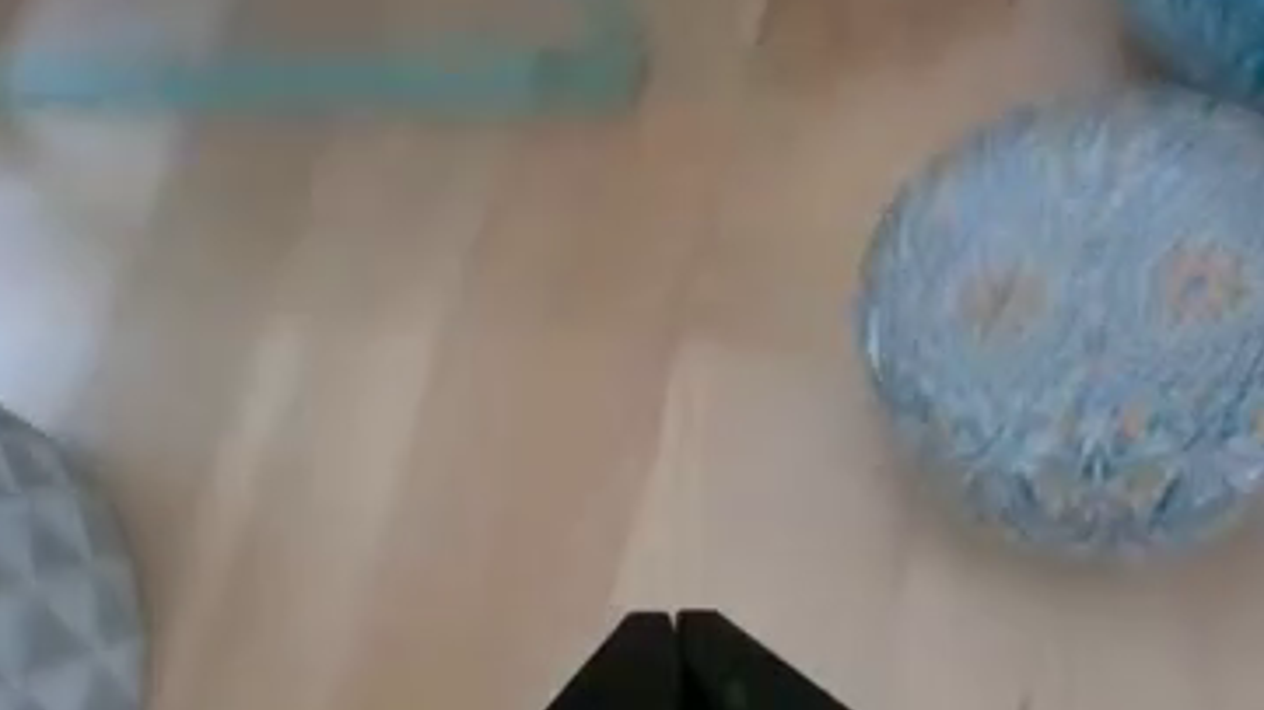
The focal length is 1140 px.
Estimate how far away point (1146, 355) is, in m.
0.14
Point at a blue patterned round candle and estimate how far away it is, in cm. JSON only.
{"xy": [1122, 288], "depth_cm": 14.3}
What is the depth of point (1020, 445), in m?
0.14
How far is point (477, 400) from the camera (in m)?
0.22
